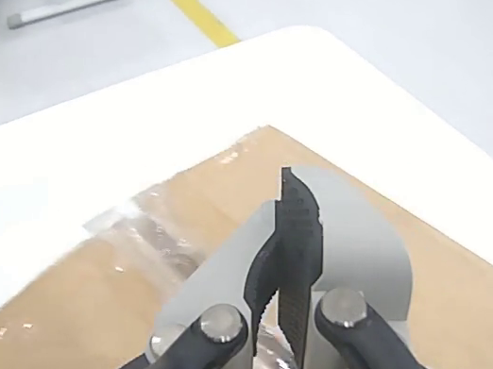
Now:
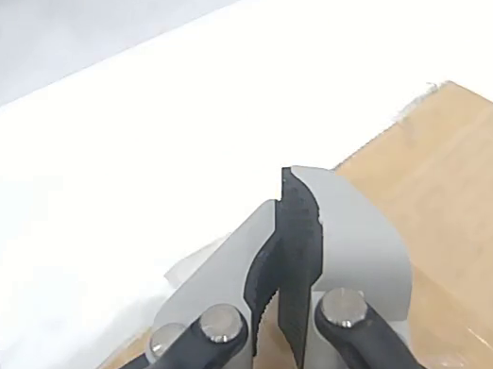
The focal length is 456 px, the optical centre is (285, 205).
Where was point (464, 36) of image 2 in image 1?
[329, 102]
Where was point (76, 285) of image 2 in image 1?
[10, 283]
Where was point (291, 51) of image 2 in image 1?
[197, 109]
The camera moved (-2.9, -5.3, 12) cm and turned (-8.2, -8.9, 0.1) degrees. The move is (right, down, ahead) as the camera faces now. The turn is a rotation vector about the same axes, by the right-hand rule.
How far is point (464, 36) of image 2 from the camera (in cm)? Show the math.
Match in image 1: (329, 102)
Lens distortion: too large to triangulate
Depth ≈ 43.5 cm
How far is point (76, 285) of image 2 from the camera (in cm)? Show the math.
Match in image 1: (10, 283)
Lens distortion: small
Corrected for the turn = (10, 283) rotated by (8.2, 8.9, -0.1) degrees = (102, 214)
Disparity in y = 214 − 285 = -71 px
Pixels from centre = 214 − 205 = 9 px
Depth = (focal length × move down − pixels from centre × move ahead) ÷ disparity = (456 × (-5.3) − 9 × 12) ÷ (-71) = (-2416.8 − 108) ÷ (-71) = -2524.8 ÷ (-71) = 35.6 cm
